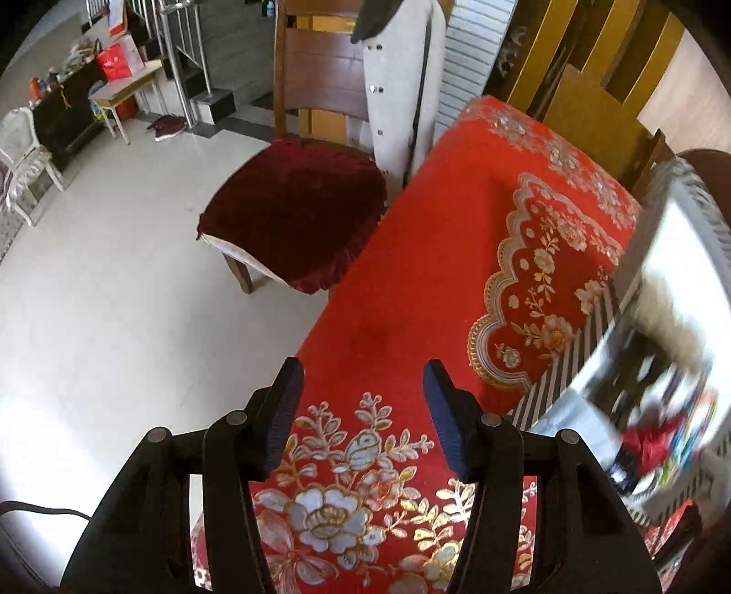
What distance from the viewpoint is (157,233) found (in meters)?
1.035

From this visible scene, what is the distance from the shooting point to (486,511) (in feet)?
0.145

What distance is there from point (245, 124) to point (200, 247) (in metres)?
0.989

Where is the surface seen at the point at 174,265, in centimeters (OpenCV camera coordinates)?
(-78.0, -13.9, 98.0)

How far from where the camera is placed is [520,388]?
17.9cm

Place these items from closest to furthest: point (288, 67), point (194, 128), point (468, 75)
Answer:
point (288, 67) < point (468, 75) < point (194, 128)

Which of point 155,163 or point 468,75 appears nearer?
point 468,75

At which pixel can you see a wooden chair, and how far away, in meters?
(320,82), 0.590 meters

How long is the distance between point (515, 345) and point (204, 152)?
175.1 cm

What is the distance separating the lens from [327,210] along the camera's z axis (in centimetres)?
62.7

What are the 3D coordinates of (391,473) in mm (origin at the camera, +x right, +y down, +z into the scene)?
(18, 108, 150)

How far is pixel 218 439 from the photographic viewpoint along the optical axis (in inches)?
2.56

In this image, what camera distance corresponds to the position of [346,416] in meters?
0.162

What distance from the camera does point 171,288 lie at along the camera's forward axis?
0.938 m

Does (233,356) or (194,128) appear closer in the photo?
(233,356)

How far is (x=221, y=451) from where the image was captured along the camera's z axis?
6.1 centimetres

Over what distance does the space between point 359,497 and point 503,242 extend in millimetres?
236

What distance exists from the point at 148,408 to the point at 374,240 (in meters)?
1.025

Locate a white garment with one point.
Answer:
(402,92)

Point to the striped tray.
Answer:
(571, 366)
